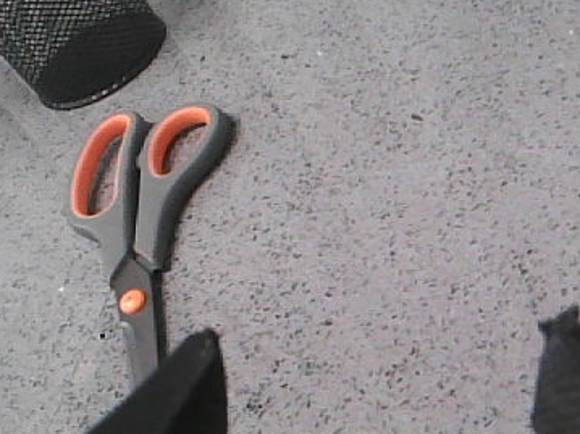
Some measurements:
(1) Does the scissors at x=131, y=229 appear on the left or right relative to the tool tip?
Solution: Left.
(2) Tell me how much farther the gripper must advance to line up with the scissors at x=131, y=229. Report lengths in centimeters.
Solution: 21.3 cm.
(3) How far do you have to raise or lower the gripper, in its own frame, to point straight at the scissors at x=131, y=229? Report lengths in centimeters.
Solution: Down 7.3 cm.
